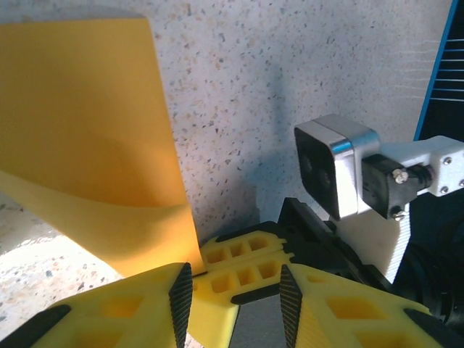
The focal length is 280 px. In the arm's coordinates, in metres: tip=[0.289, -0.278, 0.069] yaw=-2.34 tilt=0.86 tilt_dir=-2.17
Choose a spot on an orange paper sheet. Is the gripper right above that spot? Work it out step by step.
Orange paper sheet: pixel (89, 157)
Spot straight below the gripper: (158, 230)
Error right in the image ≈ -0.018 m
Error up in the image ≈ 0.034 m
Image right, in the arm's axes = (cos(yaw), sin(yaw)) = (cos(-2.34), sin(-2.34)) = (-0.696, -0.718)
Image up, in the arm's axes = (-sin(yaw), cos(yaw)) = (0.718, -0.696)
Move = error right × image right + error up × image up = -0.018 × (-0.696, -0.718) + 0.034 × (0.718, -0.696) = (0.037, -0.011) m
Goal = tip + move = (0.289, -0.278) + (0.037, -0.011) = (0.326, -0.289) m
Distance to move = √(0.037² + (-0.011)²) = 0.039 m
Lined up (within 0.02 m)? 0.039 ≥ 0.02, so no
